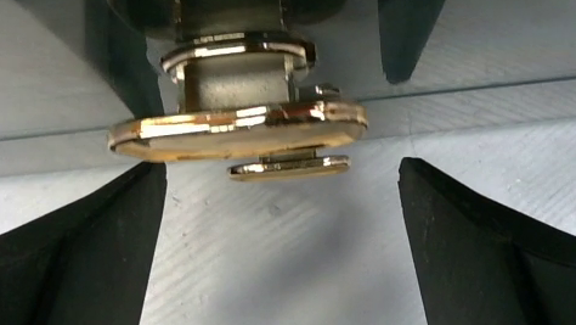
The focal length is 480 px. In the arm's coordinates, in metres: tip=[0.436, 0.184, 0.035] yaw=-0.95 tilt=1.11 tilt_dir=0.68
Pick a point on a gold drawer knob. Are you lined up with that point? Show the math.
Gold drawer knob: at (237, 123)
Spot straight below the gripper: (279, 174)
Offset right in the picture ~ 0.005 m (as if seen from straight overhead; perspective puts the point's pixel left of the landing spot)
Offset up in the picture ~ -0.002 m
Picture right, in the arm's axes = (cos(yaw), sin(yaw)) = (cos(-0.95), sin(-0.95)) = (0.582, -0.813)
Picture up, in the arm's axes = (-sin(yaw), cos(yaw)) = (0.813, 0.582)
Move = offset right * picture right + offset up * picture up = 0.005 * (0.582, -0.813) + (-0.002) * (0.813, 0.582) = (0.001, -0.005) m
New position = tip + move = (0.436, 0.184) + (0.001, -0.005) = (0.437, 0.179) m
Distance to move = sqrt(0.001**2 + (-0.005)**2) = 0.005 m
Lined up (within 0.02 m)? 0.005 < 0.02, so yes
